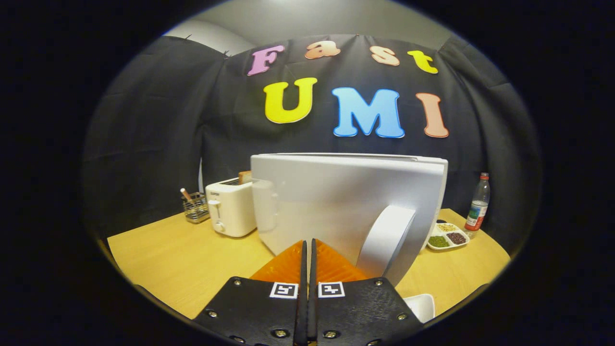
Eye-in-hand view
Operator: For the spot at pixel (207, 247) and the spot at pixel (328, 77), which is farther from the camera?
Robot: I think the spot at pixel (328, 77).
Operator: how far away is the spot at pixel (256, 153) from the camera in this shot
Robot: It's 0.793m away.
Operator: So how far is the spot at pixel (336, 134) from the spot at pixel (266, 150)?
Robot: roughly 0.367m
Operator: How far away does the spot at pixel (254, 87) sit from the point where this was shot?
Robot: The camera is 0.772m from the spot at pixel (254, 87).
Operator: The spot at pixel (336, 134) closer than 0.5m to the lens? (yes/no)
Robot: no
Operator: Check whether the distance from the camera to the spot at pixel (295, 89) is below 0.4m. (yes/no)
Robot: no
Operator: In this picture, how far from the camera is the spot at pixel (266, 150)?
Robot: Roughly 0.782m.
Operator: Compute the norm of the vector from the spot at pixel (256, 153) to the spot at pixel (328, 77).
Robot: I'd say 0.617m.
